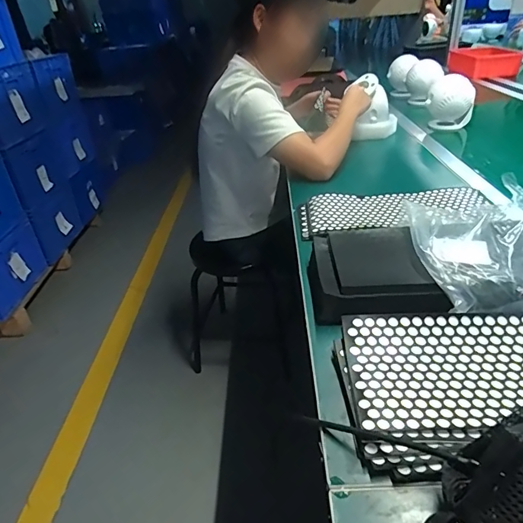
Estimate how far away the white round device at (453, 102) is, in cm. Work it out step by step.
Opposite edges: (450, 73), (450, 131)
True size: about 15.9 cm
Size in pixels = 131 - 73 = 58 px
Focal length: about 400 px
Distance = focal length * true size / size in pixels = 400 * 15.9 / 58 = 109.7 cm
